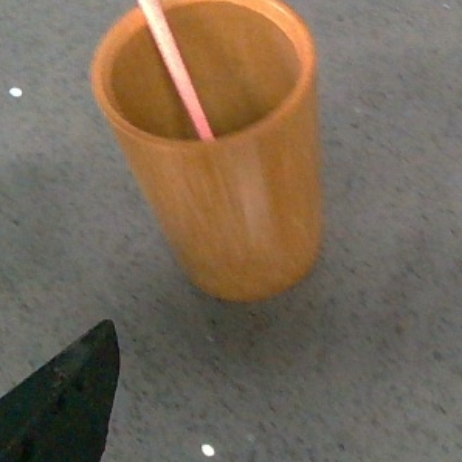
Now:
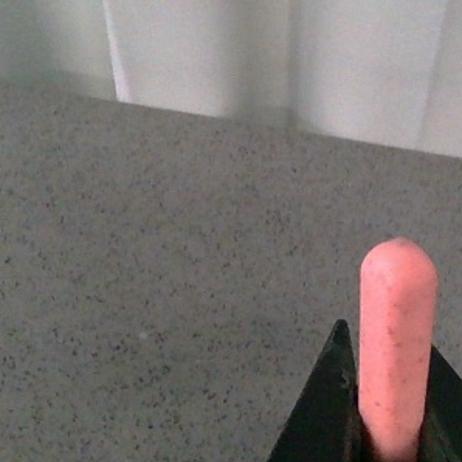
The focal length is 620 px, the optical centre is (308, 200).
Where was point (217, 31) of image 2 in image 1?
out of view
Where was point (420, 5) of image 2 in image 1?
out of view
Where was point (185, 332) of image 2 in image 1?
[80, 24]
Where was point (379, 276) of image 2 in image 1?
moved
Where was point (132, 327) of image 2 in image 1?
[39, 29]
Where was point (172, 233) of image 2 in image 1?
out of view
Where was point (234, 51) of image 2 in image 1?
out of view
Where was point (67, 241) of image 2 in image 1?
out of view
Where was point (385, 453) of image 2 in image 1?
on the gripper
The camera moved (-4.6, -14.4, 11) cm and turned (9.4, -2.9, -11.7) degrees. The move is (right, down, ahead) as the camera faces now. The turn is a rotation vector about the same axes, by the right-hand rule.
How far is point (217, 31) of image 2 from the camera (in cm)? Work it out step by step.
In image 1: out of view, so can't triangulate
Depth by eye ≈ 38.9 cm
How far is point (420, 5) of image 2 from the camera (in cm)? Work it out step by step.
In image 1: out of view, so can't triangulate
Depth by eye ≈ 33.6 cm
